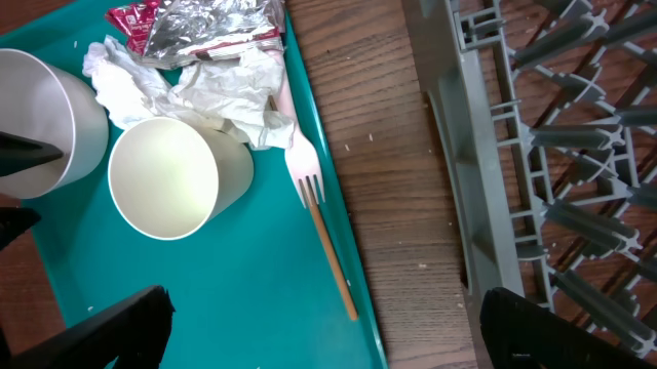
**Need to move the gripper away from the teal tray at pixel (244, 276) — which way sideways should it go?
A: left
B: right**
B: right

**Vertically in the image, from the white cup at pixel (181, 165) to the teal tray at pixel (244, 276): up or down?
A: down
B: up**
A: down

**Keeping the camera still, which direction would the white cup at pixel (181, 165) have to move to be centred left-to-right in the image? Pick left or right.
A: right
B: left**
A: right

